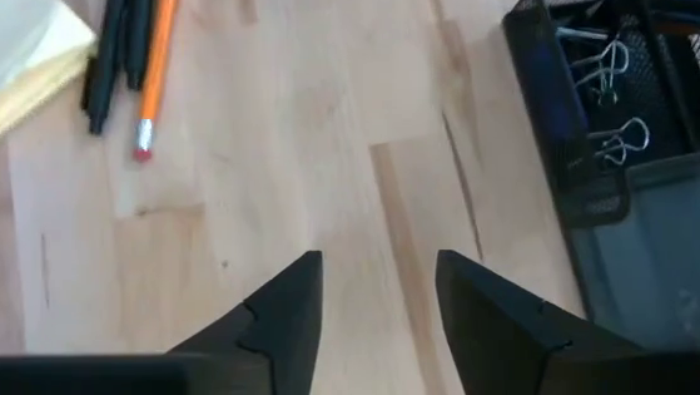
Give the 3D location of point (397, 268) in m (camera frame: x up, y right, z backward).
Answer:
(-0.036, 0.024, -0.205)

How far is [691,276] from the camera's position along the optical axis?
21.4 cm

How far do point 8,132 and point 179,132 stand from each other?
3.30 inches

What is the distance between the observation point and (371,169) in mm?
212

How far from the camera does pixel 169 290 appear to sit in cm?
19.4

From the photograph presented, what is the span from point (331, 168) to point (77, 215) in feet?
0.415

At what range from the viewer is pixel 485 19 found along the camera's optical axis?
0.232 metres

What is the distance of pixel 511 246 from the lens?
211mm

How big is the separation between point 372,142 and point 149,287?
13.2cm

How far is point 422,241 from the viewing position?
0.208 meters

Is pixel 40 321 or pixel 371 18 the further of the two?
pixel 371 18

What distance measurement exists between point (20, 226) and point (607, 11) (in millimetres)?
311

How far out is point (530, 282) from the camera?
20.9cm

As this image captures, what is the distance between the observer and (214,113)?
21.1 centimetres

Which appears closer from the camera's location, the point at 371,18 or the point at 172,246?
the point at 172,246

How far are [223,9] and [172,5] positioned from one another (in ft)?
0.087

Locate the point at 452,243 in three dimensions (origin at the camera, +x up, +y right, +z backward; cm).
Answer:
(-2.4, 5.3, -20.9)

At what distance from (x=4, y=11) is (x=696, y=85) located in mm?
347

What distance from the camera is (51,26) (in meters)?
0.194

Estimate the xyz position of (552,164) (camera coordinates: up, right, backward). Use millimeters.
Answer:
(17, 107, -215)
